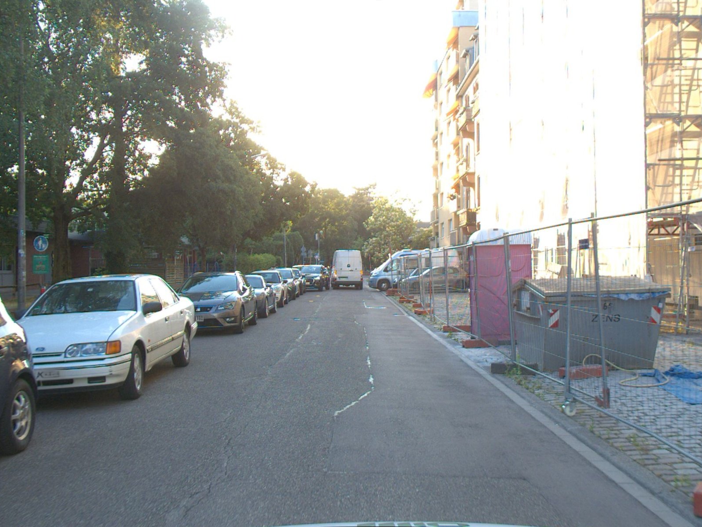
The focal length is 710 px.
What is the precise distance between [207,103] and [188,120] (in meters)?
3.26

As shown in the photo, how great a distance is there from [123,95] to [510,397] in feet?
66.4

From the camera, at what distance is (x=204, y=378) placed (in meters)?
9.91

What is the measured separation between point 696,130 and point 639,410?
11392 mm

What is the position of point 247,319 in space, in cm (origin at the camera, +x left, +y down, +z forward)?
(253, 129, 1742)

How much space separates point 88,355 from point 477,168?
1589 inches

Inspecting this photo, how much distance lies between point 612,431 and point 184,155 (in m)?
22.3

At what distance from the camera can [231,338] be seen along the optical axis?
15.9 meters

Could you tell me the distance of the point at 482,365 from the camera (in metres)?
11.5

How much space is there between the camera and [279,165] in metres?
57.6

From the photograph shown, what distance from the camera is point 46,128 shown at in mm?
18514

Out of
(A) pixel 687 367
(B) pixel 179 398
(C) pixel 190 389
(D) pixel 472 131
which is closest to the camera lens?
(B) pixel 179 398

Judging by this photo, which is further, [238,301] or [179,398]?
[238,301]

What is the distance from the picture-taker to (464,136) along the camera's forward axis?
50803 millimetres

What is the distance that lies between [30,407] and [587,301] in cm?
722

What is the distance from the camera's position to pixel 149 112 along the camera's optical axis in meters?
25.4

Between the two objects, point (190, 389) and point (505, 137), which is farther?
point (505, 137)

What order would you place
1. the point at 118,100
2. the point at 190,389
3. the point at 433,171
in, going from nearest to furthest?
the point at 190,389
the point at 118,100
the point at 433,171

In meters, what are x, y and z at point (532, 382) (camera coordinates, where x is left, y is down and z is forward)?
(-2.42, 1.52, 9.40)

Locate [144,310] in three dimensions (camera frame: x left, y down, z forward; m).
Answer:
(2.63, 0.57, 9.14)

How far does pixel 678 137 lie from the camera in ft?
57.0

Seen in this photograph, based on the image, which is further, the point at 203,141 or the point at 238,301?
the point at 203,141

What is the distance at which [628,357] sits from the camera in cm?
1038
